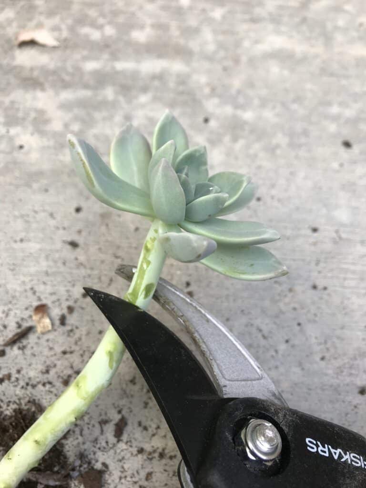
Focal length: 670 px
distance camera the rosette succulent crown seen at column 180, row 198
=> 16.5 cm.
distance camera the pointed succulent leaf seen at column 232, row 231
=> 17.3 cm.
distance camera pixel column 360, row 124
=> 25.7 cm.
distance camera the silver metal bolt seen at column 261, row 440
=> 15.5 cm.
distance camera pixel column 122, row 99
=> 25.3 cm.
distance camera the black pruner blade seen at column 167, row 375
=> 16.6 cm.
